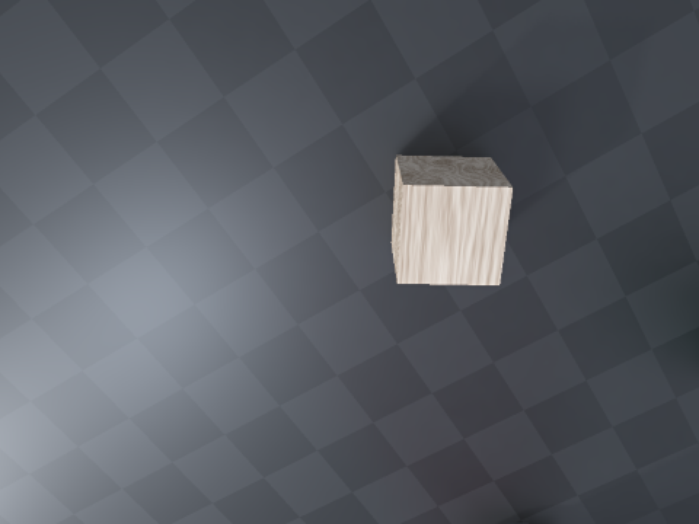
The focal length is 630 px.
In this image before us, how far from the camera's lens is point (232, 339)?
35.0 centimetres

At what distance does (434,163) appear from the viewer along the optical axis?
294 mm

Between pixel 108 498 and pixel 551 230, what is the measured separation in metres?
0.32

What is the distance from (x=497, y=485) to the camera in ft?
1.30

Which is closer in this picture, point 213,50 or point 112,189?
point 213,50

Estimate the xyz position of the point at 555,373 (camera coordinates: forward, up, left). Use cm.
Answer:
(35.9, -6.4, -11.9)

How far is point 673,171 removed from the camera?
308mm

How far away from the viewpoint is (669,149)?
304 millimetres

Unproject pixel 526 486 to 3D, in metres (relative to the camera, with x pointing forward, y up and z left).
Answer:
(0.396, -0.142, -0.112)

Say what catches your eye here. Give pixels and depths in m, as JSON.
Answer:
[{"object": "cube", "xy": [449, 220], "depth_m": 0.270}]

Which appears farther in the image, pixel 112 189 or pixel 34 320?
pixel 34 320

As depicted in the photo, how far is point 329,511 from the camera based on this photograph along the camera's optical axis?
40.5 cm

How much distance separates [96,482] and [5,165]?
0.668ft

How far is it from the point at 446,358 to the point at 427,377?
1.6 centimetres

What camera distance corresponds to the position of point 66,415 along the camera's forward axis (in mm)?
373

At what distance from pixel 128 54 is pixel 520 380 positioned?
0.878 ft

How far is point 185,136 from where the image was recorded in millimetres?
302

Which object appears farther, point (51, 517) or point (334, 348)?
point (51, 517)
